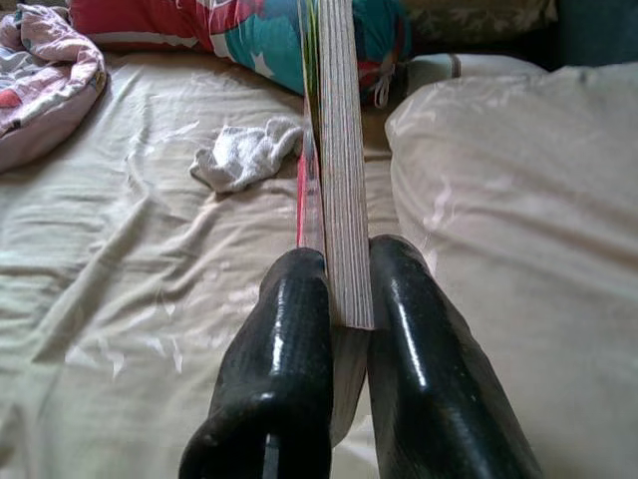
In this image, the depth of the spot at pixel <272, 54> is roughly 67.7 centimeters.
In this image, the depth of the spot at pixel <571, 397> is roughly 22.8 centimeters.
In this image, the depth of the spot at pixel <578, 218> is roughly 31.8 centimeters.
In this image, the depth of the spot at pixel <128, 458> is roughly 31.4 centimeters.
